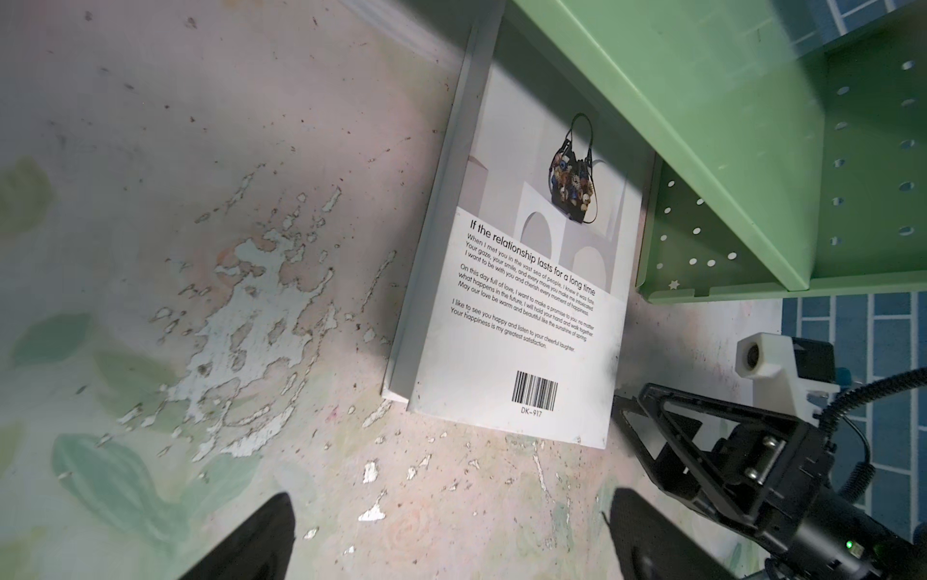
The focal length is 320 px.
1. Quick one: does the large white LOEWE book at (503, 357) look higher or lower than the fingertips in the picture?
higher
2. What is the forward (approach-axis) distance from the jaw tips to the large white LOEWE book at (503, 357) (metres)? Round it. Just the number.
0.10
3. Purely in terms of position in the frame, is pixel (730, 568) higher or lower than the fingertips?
lower
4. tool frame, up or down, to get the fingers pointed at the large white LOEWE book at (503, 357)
down
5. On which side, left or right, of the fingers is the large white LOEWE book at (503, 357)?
right
